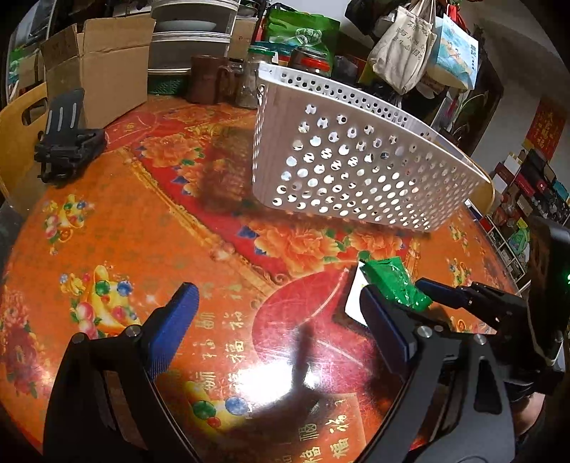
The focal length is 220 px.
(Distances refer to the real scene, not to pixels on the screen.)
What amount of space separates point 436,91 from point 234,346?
4.086 feet

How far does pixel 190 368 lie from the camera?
0.355ft

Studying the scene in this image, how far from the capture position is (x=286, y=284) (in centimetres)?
17.1

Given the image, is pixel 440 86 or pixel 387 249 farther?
pixel 440 86

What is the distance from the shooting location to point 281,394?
0.110 meters

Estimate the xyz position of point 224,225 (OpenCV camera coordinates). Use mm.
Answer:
(-49, 0, 197)

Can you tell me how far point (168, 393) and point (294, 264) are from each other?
143 mm

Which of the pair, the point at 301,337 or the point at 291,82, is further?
the point at 291,82

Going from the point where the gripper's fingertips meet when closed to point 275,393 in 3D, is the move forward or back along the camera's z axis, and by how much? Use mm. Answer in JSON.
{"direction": "back", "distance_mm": 20}

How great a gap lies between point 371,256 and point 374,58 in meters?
0.917

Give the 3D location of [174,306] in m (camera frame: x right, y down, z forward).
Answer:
(-0.047, 0.037, 0.087)

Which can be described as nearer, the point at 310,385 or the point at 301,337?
the point at 310,385

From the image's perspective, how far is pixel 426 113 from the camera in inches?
36.17

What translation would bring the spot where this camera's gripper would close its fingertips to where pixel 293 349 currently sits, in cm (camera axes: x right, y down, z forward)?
(1.0, 5.1, 0.5)

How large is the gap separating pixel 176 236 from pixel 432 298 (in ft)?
0.808

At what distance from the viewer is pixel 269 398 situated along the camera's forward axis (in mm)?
107

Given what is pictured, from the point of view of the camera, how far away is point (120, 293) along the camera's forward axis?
0.409 ft

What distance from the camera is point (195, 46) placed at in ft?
1.200

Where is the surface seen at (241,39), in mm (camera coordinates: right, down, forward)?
(-163, -796, 680)

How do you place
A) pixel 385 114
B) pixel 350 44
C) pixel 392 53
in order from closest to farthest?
1. pixel 385 114
2. pixel 392 53
3. pixel 350 44

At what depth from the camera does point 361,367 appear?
0.435 ft

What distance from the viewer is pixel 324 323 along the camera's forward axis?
15.4 cm

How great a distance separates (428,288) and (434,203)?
0.327 feet

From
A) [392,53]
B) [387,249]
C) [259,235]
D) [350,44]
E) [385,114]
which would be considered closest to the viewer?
[259,235]

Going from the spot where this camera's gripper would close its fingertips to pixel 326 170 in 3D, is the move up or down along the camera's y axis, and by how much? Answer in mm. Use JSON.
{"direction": "up", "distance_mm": 79}

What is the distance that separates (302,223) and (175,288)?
0.138m

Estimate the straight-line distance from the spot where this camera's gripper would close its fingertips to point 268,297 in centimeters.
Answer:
3.6
